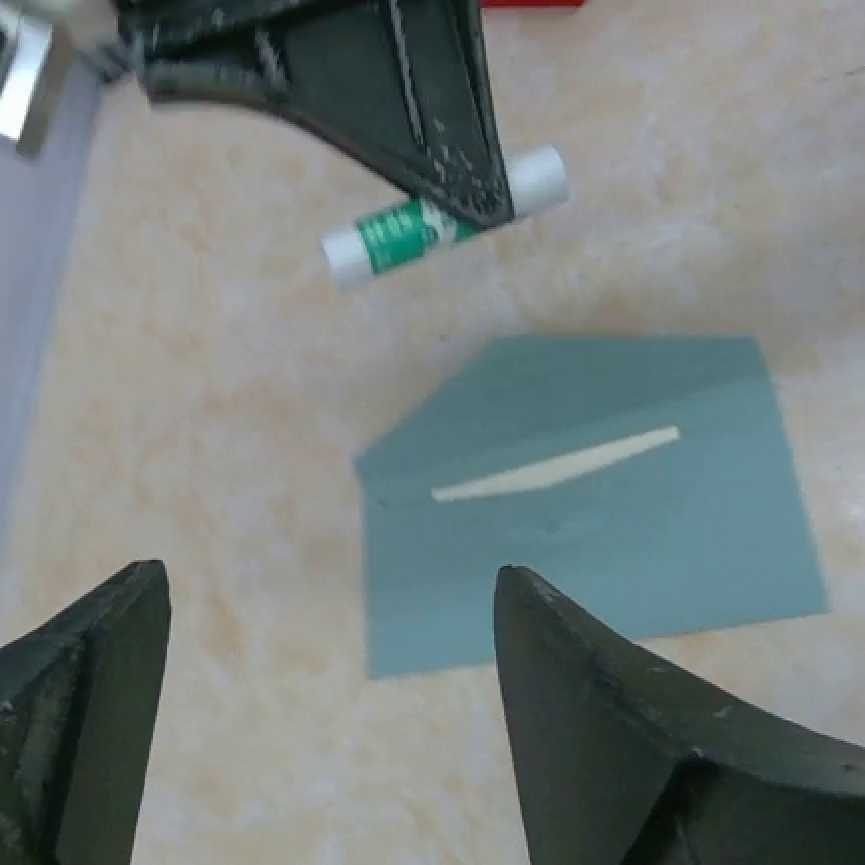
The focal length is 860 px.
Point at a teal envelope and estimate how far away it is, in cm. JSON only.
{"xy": [666, 537], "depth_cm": 39.0}
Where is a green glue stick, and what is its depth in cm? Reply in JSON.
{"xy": [401, 234], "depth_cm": 27.7}
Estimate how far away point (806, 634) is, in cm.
34.6
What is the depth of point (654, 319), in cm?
42.8
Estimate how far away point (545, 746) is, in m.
0.114
